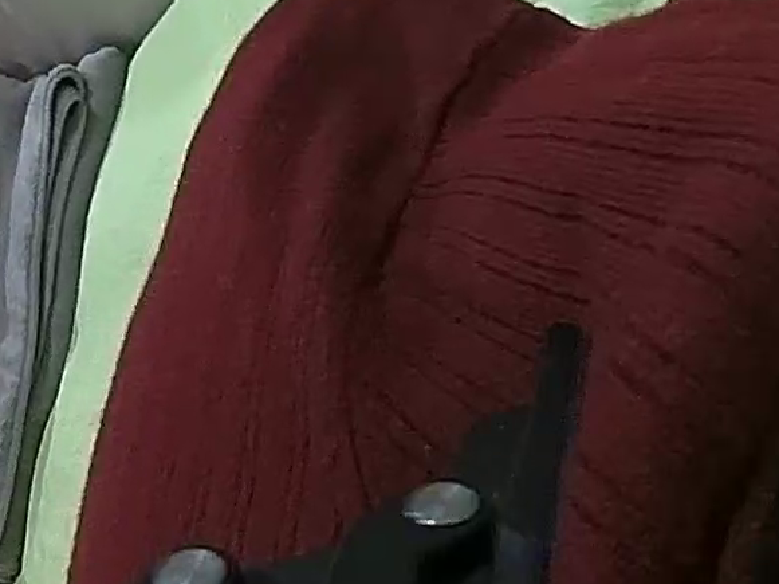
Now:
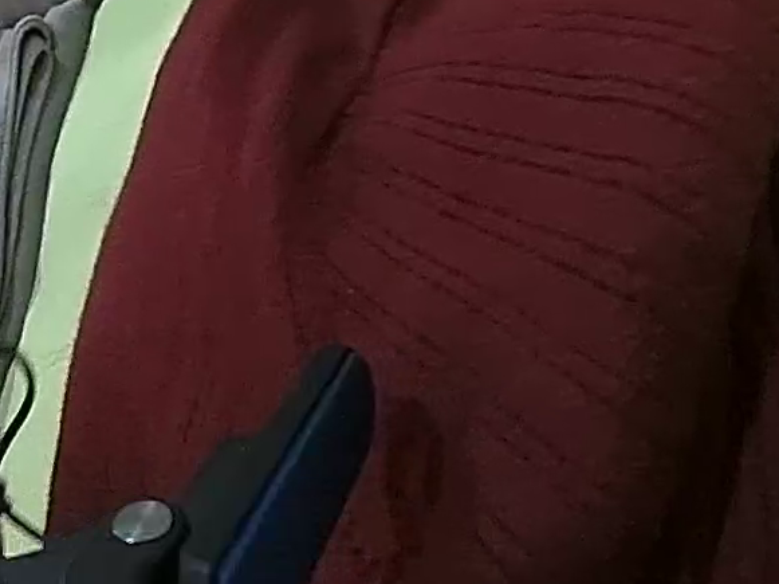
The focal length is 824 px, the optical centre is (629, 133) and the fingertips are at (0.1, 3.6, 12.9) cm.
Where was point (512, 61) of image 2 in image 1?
[587, 162]
